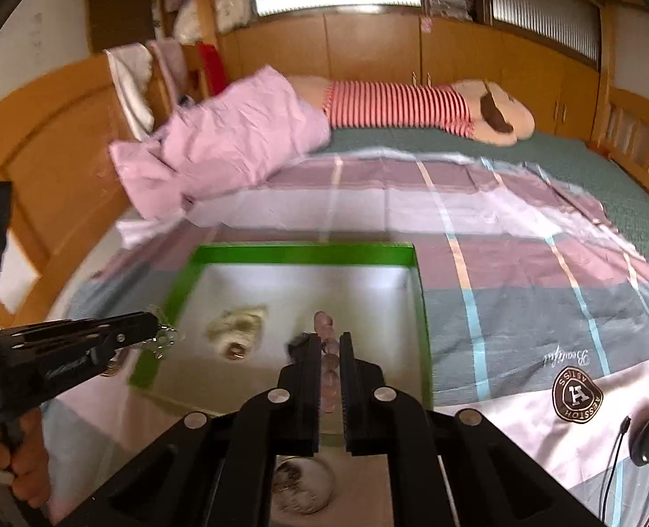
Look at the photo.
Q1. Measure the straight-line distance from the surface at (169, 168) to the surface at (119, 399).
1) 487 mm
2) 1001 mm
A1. 1)

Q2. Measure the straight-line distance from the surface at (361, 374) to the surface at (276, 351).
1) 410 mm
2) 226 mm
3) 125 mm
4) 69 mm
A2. 2)

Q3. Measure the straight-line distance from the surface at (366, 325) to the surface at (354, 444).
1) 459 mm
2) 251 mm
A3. 2)

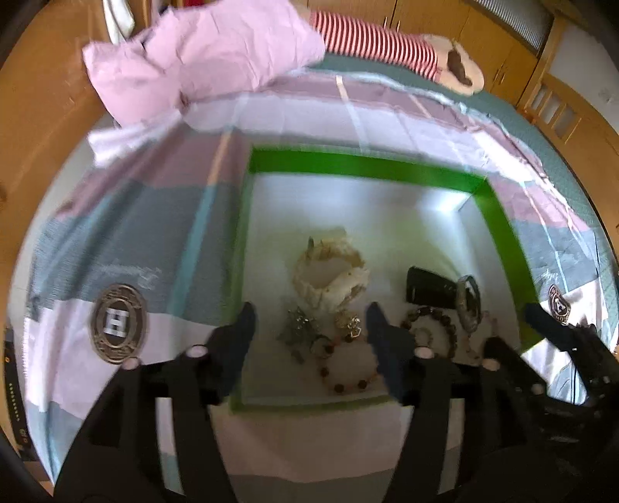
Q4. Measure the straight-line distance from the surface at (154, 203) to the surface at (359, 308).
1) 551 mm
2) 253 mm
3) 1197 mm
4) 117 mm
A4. 2)

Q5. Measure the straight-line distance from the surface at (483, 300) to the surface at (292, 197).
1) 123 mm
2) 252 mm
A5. 2)

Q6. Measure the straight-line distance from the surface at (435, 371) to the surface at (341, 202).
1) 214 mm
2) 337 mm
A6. 1)

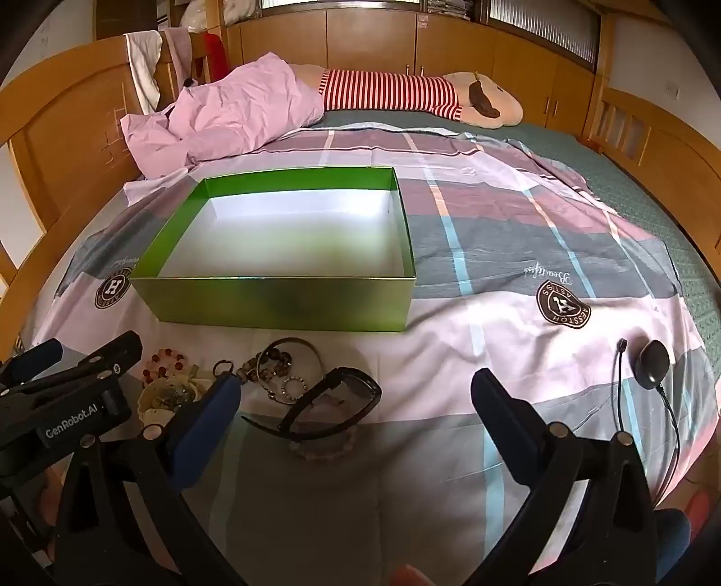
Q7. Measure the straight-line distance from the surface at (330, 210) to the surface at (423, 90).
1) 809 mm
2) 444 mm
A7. 1)

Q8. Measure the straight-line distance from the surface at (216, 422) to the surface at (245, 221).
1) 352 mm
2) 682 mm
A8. 1)

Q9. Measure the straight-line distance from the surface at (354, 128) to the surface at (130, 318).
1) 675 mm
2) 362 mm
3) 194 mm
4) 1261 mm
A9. 1)

